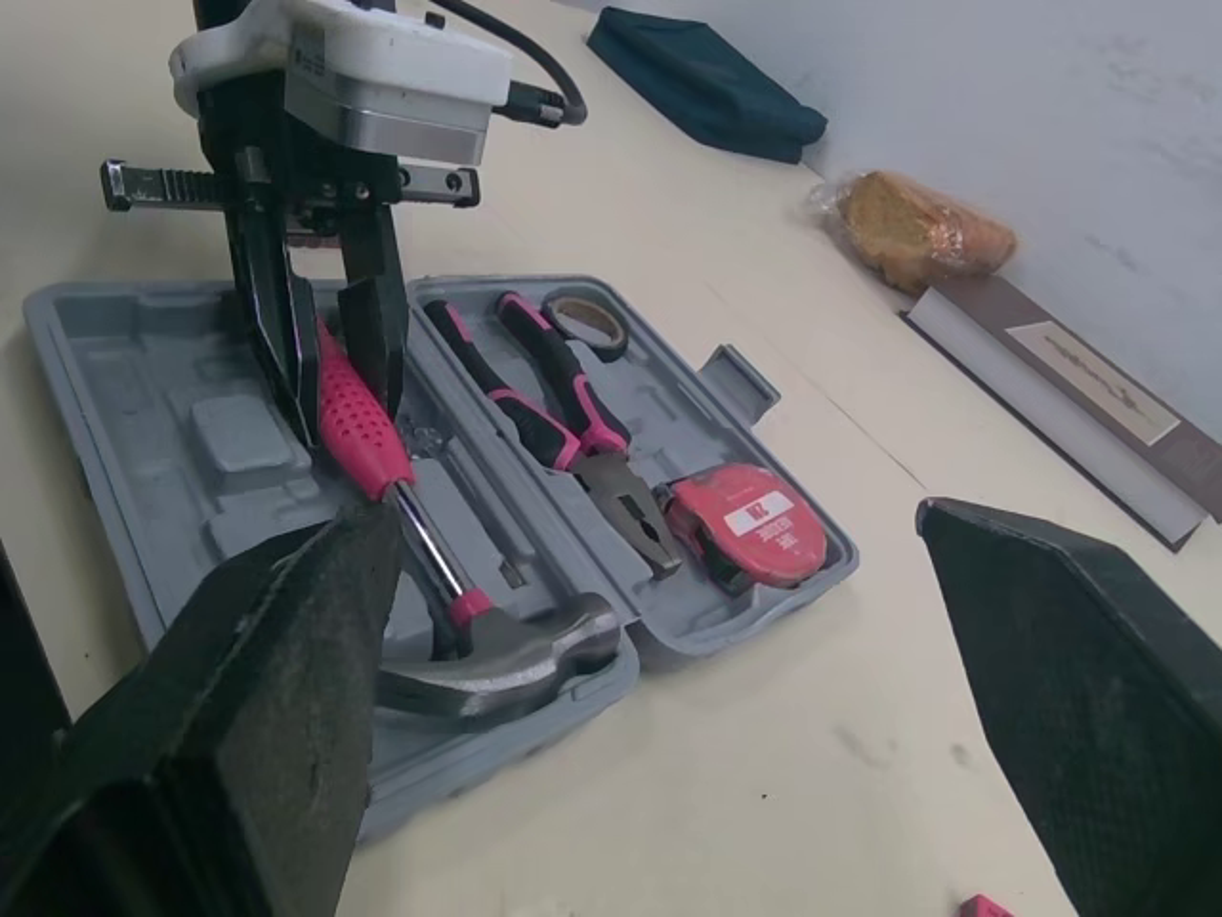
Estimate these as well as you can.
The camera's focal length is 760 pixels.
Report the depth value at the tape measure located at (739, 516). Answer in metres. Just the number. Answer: 0.290
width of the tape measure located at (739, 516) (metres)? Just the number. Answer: 0.056
